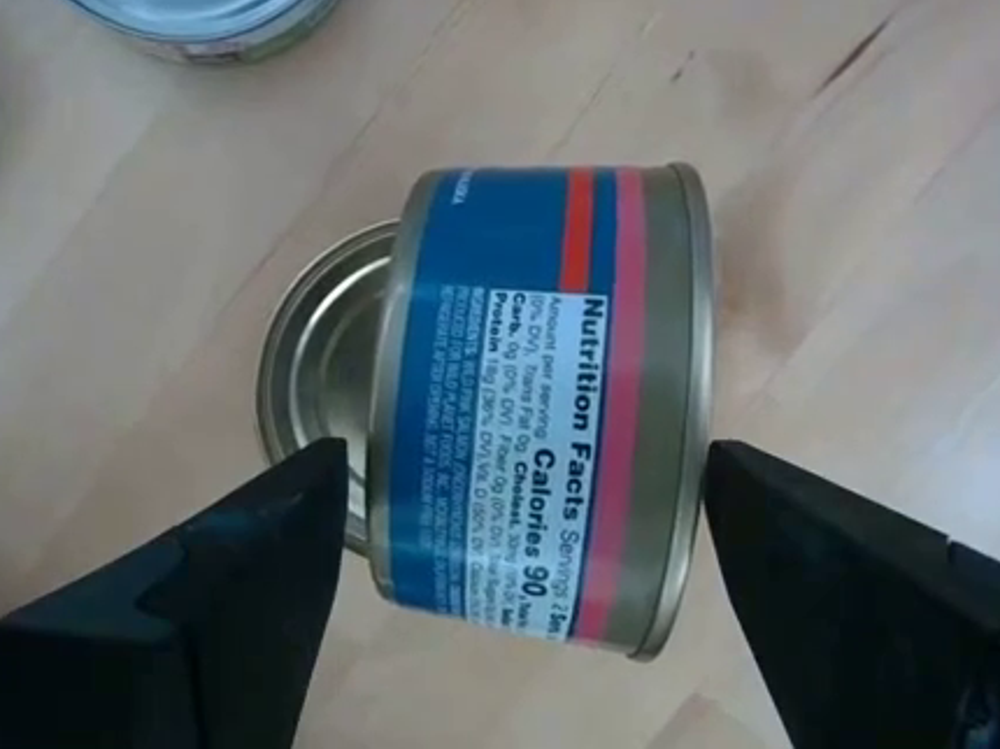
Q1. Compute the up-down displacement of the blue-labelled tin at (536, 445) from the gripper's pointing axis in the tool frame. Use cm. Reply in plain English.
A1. In the end effector frame, the vertical misalignment between the approach axis and the blue-labelled tin is 1 centimeter up.

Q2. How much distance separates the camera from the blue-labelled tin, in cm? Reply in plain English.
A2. The blue-labelled tin has a depth from the camera of 10 centimeters.

